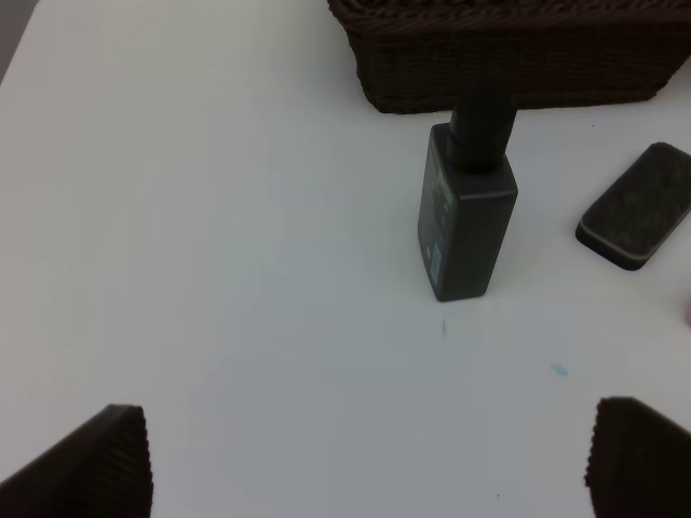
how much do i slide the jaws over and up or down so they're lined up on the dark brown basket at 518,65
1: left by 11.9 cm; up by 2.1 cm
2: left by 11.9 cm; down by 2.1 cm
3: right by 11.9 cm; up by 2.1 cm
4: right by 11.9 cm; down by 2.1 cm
3: right by 11.9 cm; up by 2.1 cm

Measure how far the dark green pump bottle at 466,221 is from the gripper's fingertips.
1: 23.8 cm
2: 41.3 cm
1: 23.8 cm

